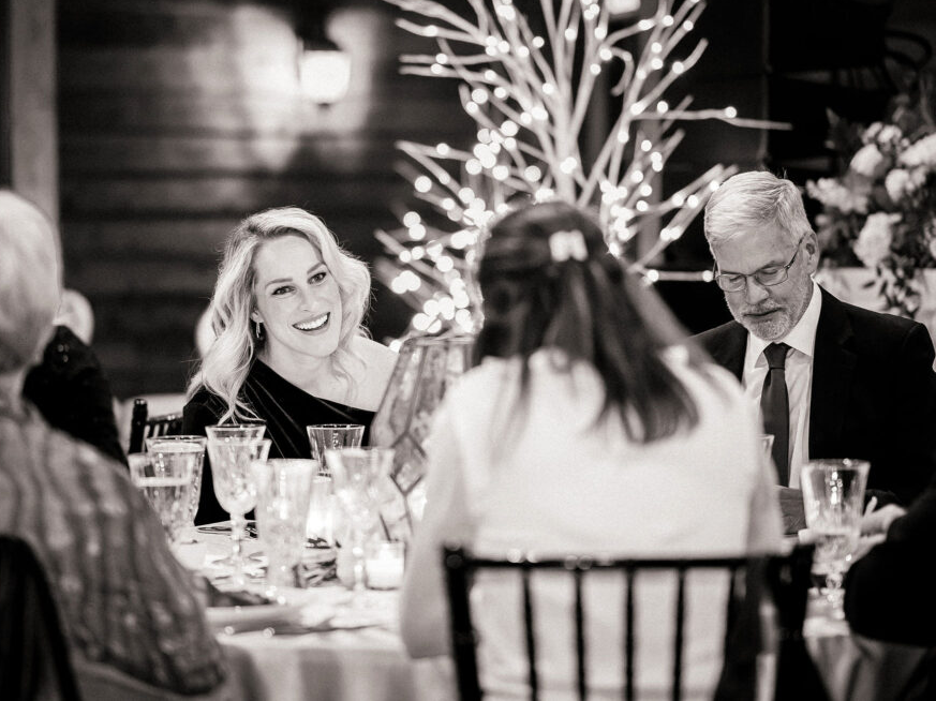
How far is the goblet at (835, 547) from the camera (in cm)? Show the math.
Endpoints: (852, 459), (831, 615)
Real span ≈ 19.5 cm
Span in the image = √((852 − 831)² + (615 − 459)²) = 157 px
Focal length ≈ 2590 px
Distance from the camera = focal length × real span / span in the image = 2590 × 19.5 / 157 = 321.7 cm
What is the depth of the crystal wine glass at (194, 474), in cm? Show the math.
Endpoints: (183, 436), (183, 543)
Real span ≈ 14.7 cm
Span in the image = 543 − 436 = 107 px
Distance from the camera = focal length × real span / span in the image = 2590 × 14.7 / 107 = 355.8 cm
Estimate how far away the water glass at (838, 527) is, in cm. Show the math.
Endpoints: (853, 459), (833, 613)
Real span ≈ 19.4 cm
Span in the image = √((853 − 833)² + (613 − 459)²) = 155 px
Distance from the camera = focal length × real span / span in the image = 2590 × 19.4 / 155 = 324.2 cm
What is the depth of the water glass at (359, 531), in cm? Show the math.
Endpoints: (343, 448), (359, 597)
Real span ≈ 19.0 cm
Span in the image = √((359 − 343)² + (597 − 448)²) = 150 px
Distance from the camera = focal length × real span / span in the image = 2590 × 19.0 / 150 = 328.1 cm
